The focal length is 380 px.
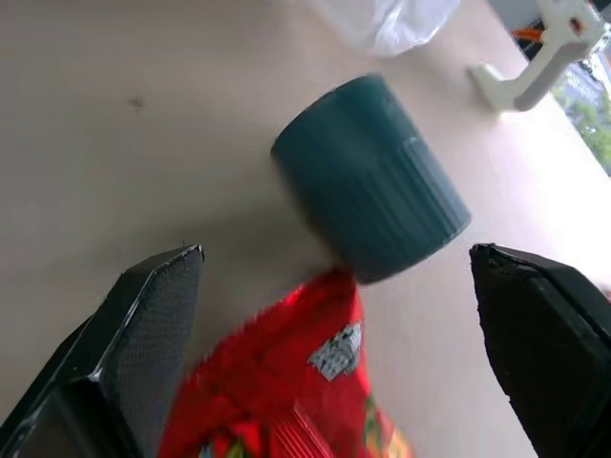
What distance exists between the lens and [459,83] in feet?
1.15

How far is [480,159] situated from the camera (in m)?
0.31

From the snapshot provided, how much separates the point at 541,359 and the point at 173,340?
7.2 cm

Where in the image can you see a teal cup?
(377,181)

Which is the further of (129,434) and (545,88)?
(545,88)

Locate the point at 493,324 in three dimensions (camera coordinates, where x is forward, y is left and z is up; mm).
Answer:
(86, -44, -22)

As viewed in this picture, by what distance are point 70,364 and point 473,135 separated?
1.119 ft

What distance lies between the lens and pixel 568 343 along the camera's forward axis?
61 millimetres

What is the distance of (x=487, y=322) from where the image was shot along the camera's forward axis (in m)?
0.09

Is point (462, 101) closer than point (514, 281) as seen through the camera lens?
No

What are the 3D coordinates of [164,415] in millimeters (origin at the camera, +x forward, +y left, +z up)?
(73, 26, -36)

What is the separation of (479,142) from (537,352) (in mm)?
296

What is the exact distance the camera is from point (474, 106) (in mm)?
349

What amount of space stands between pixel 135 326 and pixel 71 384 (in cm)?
1.2

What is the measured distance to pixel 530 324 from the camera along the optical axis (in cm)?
7.1

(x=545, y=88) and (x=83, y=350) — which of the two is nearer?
(x=83, y=350)

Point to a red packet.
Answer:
(285, 381)

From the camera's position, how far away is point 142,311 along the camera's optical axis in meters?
0.07

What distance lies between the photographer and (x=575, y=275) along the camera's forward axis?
0.233 ft
